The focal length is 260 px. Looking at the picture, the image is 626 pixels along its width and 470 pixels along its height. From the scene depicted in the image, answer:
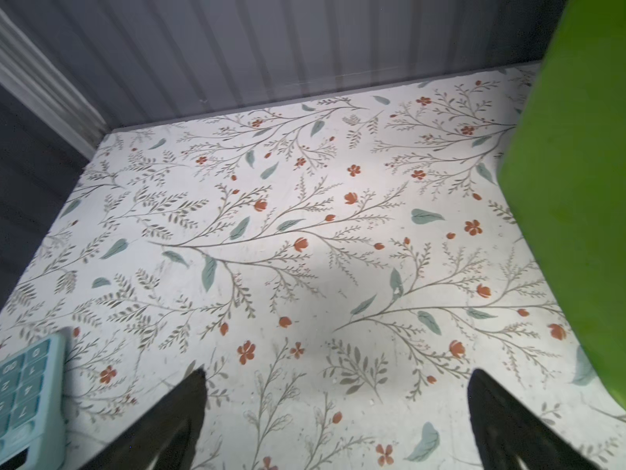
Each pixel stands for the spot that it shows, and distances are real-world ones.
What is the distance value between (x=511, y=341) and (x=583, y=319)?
0.049 m

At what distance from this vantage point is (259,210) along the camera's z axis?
1.017ft

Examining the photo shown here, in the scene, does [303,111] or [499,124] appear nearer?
[499,124]

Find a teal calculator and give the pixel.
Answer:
[0, 402]

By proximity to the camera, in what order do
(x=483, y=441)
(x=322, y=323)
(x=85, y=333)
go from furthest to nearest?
(x=85, y=333) → (x=322, y=323) → (x=483, y=441)

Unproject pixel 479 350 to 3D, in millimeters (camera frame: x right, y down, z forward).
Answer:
(129, 84, 193)

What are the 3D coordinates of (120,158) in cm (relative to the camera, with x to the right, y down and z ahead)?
(-28.0, -10.5, 41.6)

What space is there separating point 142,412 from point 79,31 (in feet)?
1.495

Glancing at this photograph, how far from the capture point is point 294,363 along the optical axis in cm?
22.0

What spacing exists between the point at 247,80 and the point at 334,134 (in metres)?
0.183

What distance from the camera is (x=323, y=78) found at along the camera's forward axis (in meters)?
0.417

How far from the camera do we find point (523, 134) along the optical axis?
0.704 feet

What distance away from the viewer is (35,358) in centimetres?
25.8

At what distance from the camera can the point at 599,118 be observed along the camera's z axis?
142 millimetres

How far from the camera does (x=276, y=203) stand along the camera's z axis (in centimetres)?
31.1

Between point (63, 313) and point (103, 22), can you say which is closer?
point (63, 313)

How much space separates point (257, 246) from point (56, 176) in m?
0.394

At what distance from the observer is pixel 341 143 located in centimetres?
33.9
